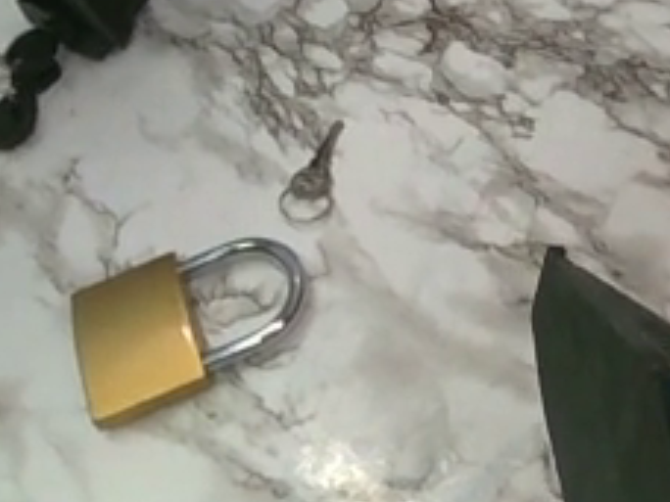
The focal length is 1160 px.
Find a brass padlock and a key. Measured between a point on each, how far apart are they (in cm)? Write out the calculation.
Brass padlock: pixel (133, 318), depth ≈ 48.2 cm
Key: pixel (10, 124), depth ≈ 59.3 cm
Gap across the image ≈ 11.3 cm
Depth gap = 59.3 - 48.2 = 11.1 cm
Total distance = sqrt(gap across the image^2 + depth gap^2) = sqrt(11.3^2 + 11.1^2) = 15.8 cm
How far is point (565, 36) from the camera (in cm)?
51.9
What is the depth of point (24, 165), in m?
0.586
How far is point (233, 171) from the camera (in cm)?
53.6
